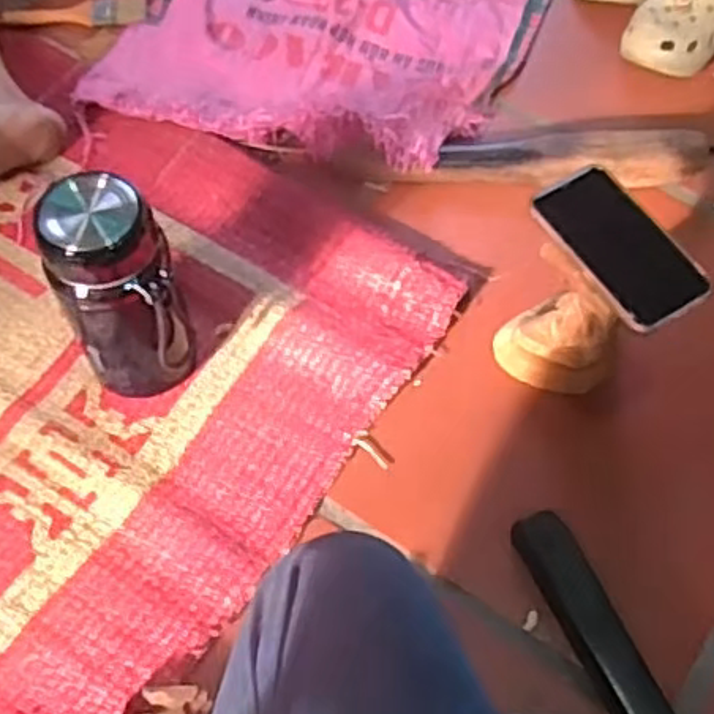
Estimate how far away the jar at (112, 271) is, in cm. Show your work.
Edges: (67, 175), (173, 389)
True size across the line of sight ≈ 20.1 cm
Size in pixels = √((173 − 67)² + (389 − 175)²) = 239 px
Focal length ≈ 900 px
Depth = focal length × true size / size in pixels = 900 × 20.1 / 239 = 75.7 cm
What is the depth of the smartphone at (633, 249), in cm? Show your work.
Edges: (564, 180), (678, 316)
True size across the line of sight ≈ 13.9 cm
Size in pixels = √((678 − 564)² + (316 − 180)²) = 177 px
Depth = focal length × true size / size in pixels = 900 × 13.9 / 177 = 70.7 cm
